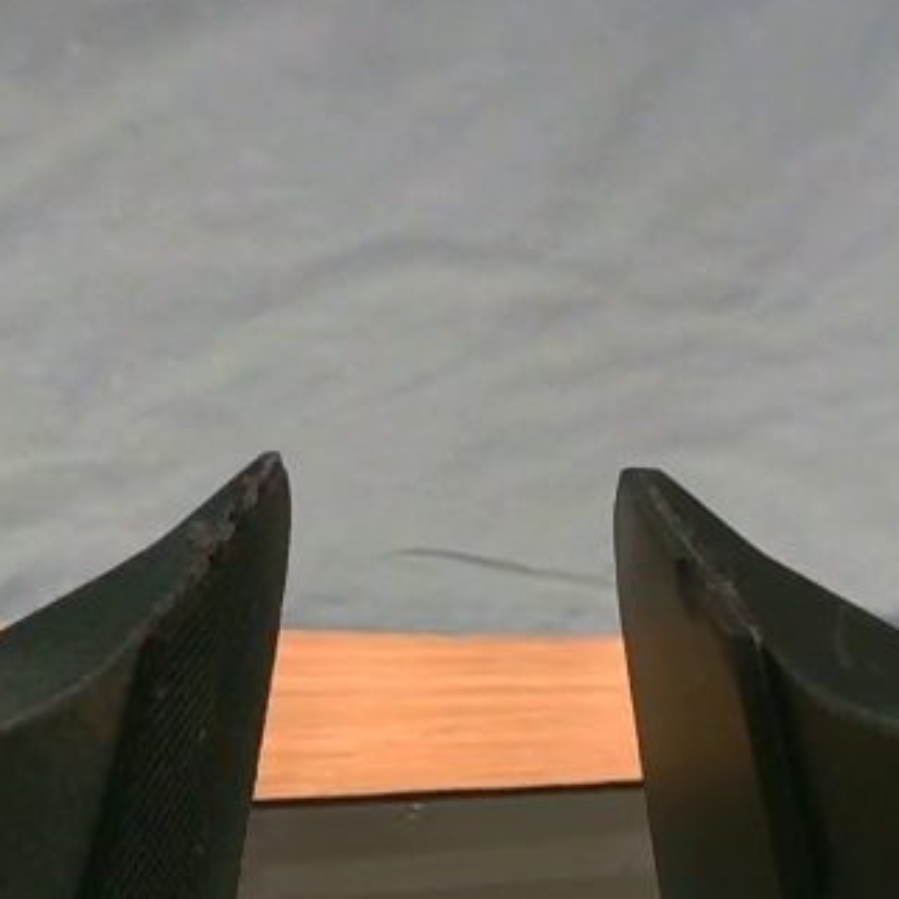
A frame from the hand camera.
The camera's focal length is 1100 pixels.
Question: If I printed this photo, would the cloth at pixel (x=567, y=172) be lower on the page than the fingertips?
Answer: no

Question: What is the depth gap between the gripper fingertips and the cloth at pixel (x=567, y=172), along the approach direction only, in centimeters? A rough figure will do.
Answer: ~12 centimeters

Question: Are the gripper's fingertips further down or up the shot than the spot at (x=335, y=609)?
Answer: up

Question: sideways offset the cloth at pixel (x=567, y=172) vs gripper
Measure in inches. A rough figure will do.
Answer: 1 inch right

